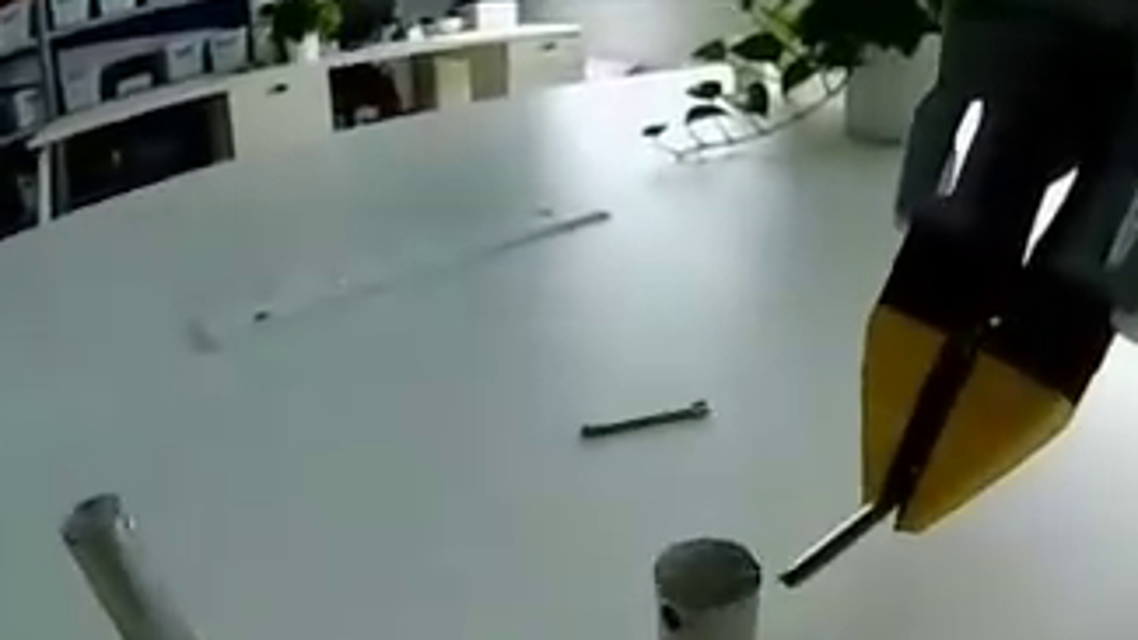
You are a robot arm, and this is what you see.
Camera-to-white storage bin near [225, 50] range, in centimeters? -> 386.9
